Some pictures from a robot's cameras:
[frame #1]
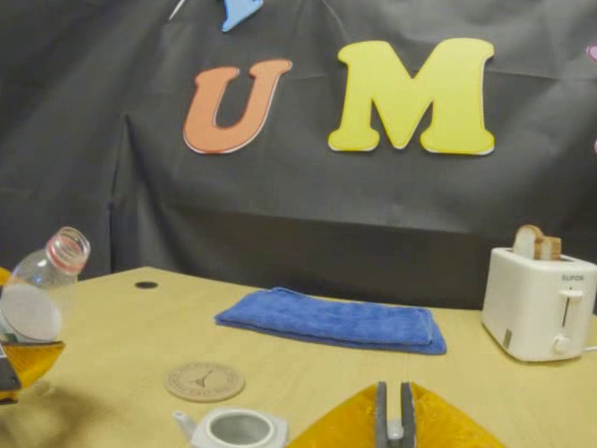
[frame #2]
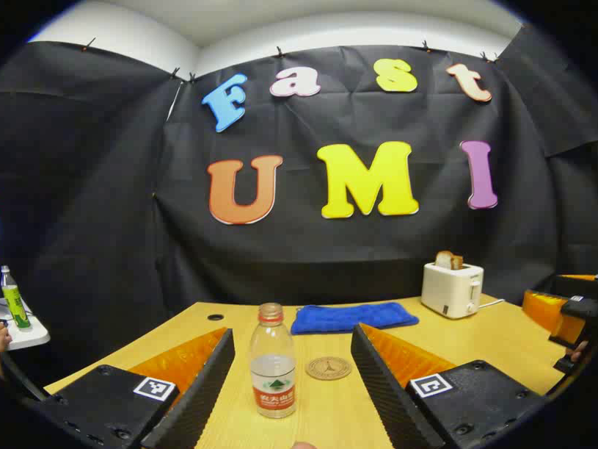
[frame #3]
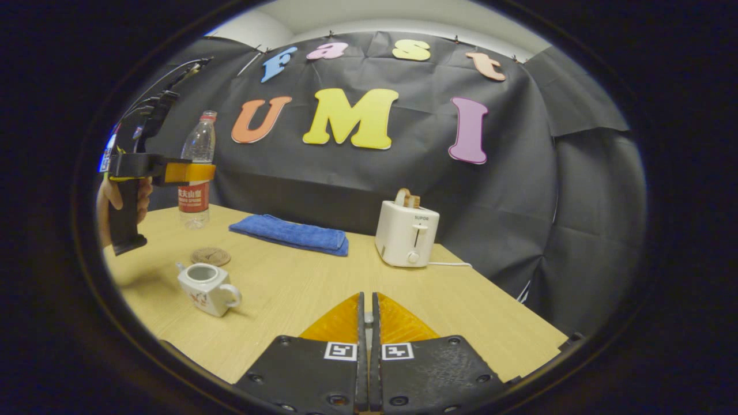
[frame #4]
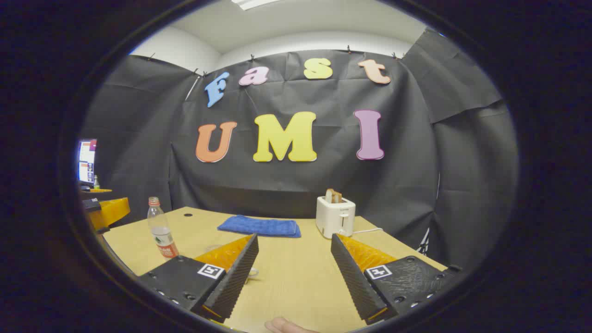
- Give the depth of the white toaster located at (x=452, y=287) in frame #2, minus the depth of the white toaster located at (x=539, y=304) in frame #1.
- 13.2 cm
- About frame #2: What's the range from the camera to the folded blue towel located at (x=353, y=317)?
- 55.1 cm
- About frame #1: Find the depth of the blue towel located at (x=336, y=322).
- 51.9 cm
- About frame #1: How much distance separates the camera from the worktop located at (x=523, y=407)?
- 26.8 cm
